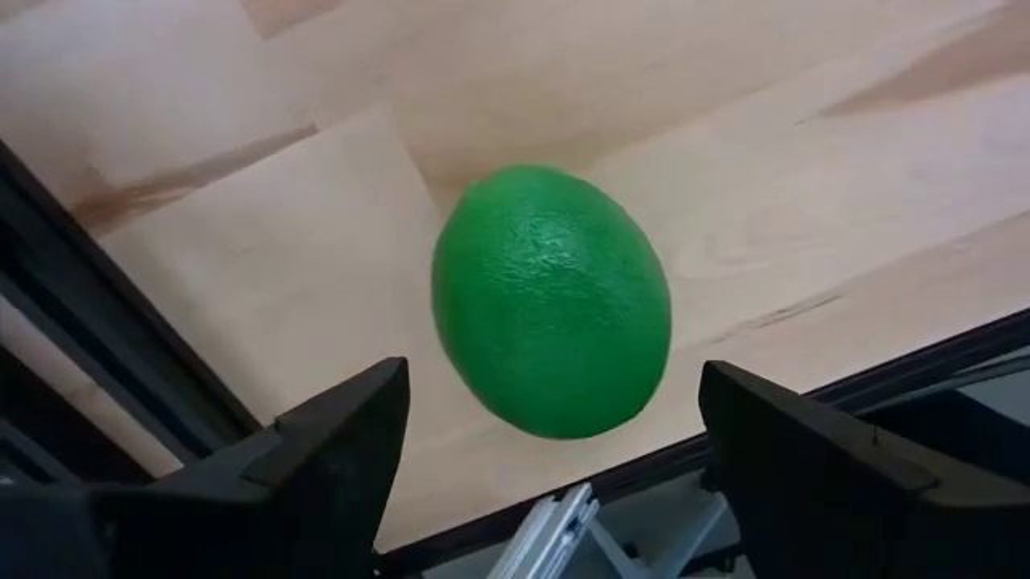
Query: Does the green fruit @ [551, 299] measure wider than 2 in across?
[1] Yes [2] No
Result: [1] Yes
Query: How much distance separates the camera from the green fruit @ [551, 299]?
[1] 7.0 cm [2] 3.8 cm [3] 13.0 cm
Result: [3] 13.0 cm
